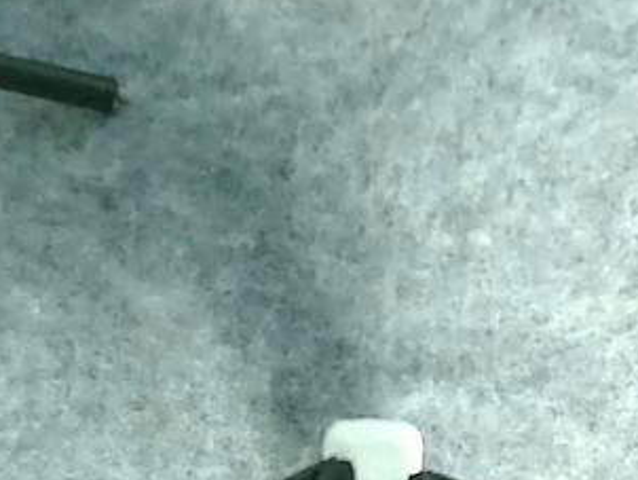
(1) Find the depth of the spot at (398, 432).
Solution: Approximately 14.9 cm.
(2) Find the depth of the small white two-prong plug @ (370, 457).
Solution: Approximately 13.8 cm.
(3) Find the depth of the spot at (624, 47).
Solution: Approximately 14.6 cm.
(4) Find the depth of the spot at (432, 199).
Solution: Approximately 15.3 cm.
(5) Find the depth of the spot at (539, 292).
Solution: Approximately 15.2 cm.
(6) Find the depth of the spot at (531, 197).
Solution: Approximately 15.1 cm.
